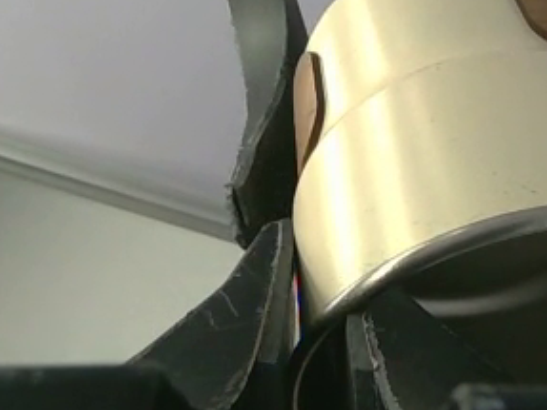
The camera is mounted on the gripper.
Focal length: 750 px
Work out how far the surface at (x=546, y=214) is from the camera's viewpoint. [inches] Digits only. 3.8
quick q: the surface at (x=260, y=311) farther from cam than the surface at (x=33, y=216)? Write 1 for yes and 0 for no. 0
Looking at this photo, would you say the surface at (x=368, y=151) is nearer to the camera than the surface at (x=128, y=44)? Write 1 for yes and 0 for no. 1
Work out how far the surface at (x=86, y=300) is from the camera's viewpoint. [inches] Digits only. 85.6
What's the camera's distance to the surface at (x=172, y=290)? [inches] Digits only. 85.1
